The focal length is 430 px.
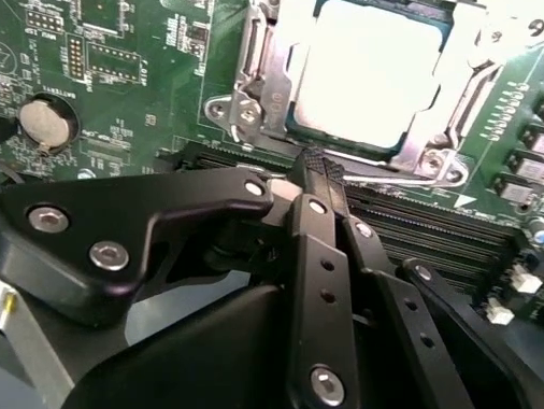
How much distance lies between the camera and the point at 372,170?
0.536ft

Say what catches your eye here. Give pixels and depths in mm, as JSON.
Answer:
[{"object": "metal-framed socket", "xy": [259, 69], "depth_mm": 145}, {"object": "cpu", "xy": [368, 69], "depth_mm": 137}]

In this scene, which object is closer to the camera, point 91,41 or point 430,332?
point 430,332

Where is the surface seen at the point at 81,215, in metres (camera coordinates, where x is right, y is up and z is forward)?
(-0.034, -0.002, 0.077)

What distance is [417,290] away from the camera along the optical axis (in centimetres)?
10.1

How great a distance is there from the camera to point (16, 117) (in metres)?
0.176

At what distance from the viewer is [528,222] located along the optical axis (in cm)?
16.9

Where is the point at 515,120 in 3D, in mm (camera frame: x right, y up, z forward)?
(86, 30, 147)

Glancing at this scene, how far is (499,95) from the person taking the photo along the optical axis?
14.3 cm

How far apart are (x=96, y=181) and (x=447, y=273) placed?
6.03 inches

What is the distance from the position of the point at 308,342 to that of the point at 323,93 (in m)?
0.097

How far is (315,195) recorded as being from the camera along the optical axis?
5.05 inches

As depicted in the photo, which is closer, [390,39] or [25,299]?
[25,299]

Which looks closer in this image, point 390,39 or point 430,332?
point 430,332

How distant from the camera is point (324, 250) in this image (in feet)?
0.315

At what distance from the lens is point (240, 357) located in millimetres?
70

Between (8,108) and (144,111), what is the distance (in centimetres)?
5.9

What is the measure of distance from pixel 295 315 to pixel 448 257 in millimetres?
129
